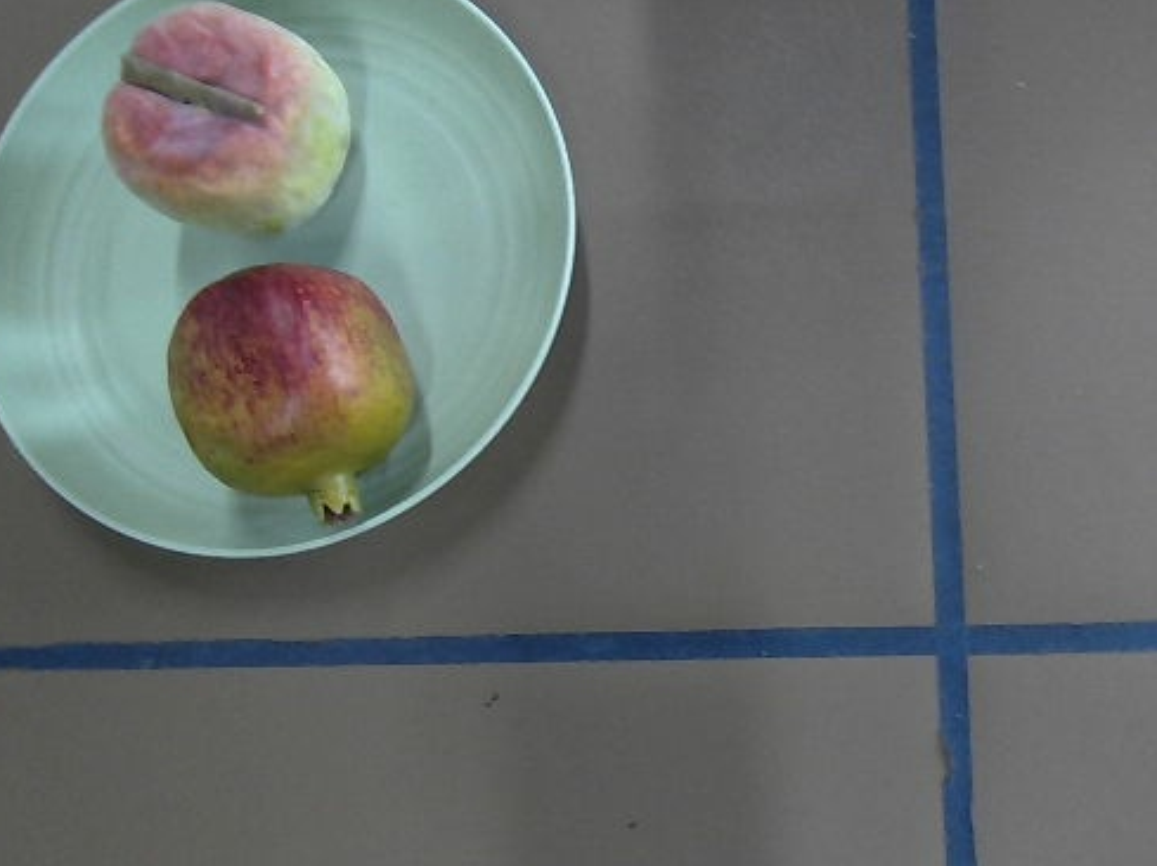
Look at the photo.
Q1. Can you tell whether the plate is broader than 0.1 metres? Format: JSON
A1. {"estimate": true}

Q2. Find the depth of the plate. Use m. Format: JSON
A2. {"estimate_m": 0.407}

